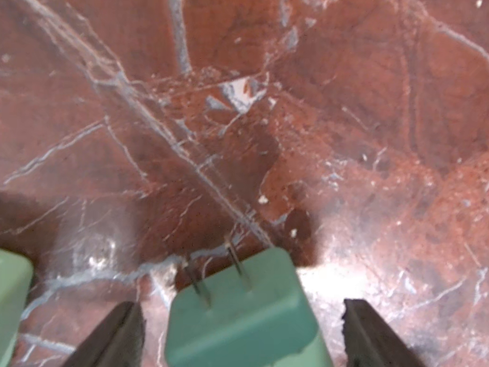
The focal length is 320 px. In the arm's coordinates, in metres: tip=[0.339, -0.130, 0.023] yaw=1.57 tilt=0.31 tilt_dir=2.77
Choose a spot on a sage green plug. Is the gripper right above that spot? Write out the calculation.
Sage green plug: pixel (246, 327)
Going straight down, the gripper lands at: (241, 316)
Gap right in the image ≈ 0.000 m
Gap up in the image ≈ 0.006 m, after correcting for the viewing angle (in raw pixels, the point is below the landing spot)
Image right, in the arm's axes = (cos(yaw), sin(yaw)) = (cos(1.57), sin(1.57)) = (0.001, 1.000)
Image up, in the arm's axes = (-sin(yaw), cos(yaw)) = (-1.000, 0.001)
Move = gap right · image right + gap up · image up = 0.000 · (0.001, 1.000) + 0.006 · (-1.000, 0.001) = (-0.006, 0.000) m
New position = tip + move = (0.339, -0.130) + (-0.006, 0.000) = (0.333, -0.130) m
Distance to move = √((-0.006)² + 0.000²) = 0.006 m
Lined up (within 0.02 m)? 0.006 < 0.02, so yes
